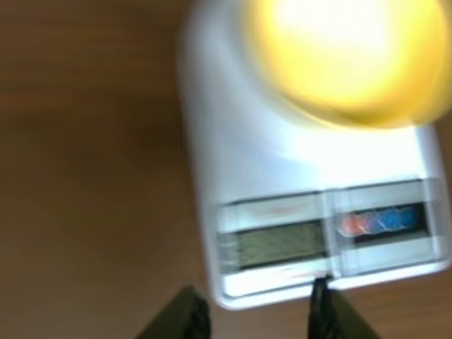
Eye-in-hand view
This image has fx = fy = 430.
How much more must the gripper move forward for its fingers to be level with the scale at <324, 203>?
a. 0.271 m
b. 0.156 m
b. 0.156 m
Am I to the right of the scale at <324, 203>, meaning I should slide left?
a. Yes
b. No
b. No
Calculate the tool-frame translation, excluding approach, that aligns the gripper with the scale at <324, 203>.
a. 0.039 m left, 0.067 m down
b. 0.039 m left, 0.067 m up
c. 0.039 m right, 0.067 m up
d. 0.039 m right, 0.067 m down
d. 0.039 m right, 0.067 m down
